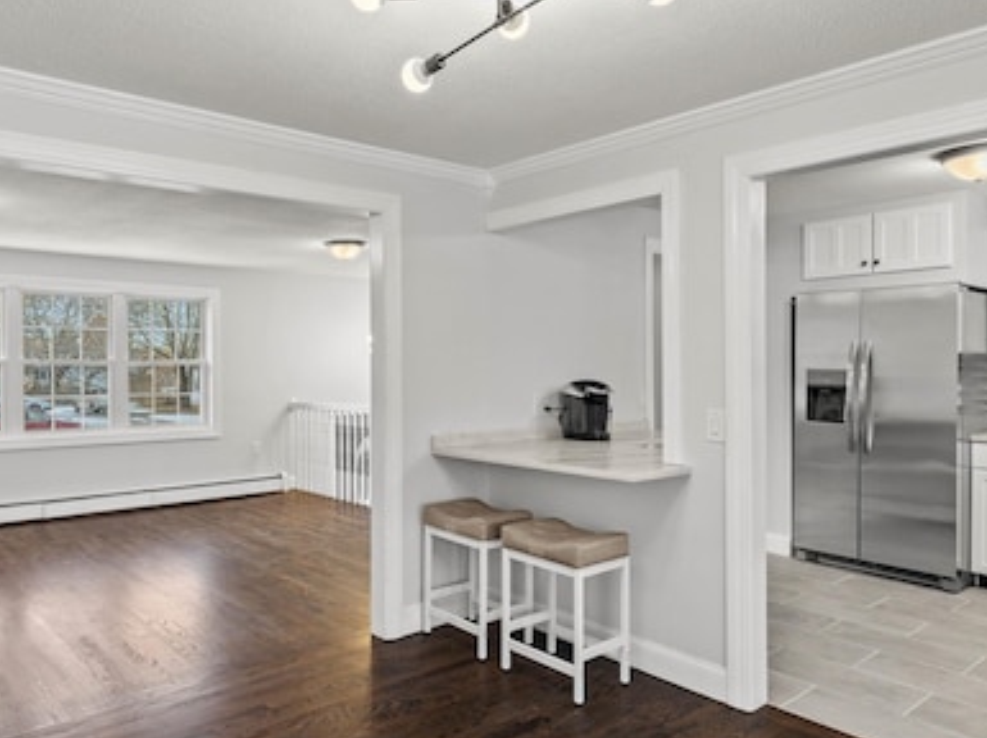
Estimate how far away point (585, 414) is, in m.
4.230
